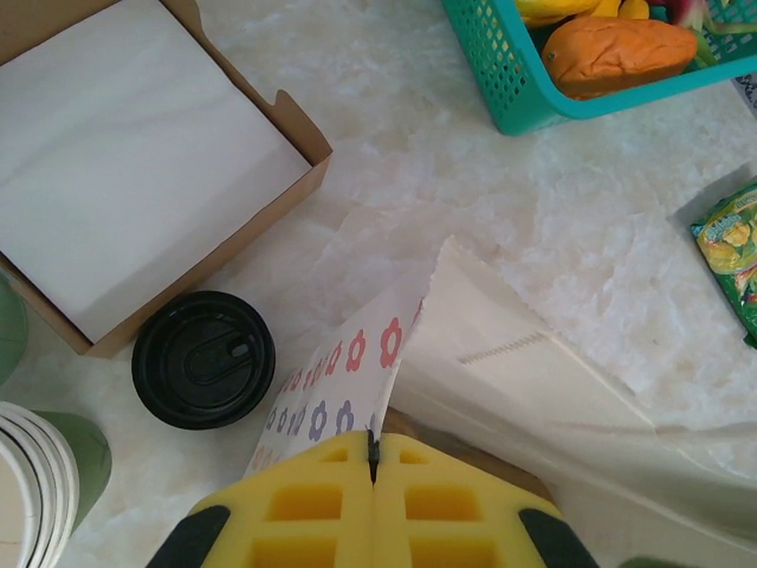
the black lid near (204, 357) width	89 millimeters
the black lid near (204, 357) observed depth	312 millimeters
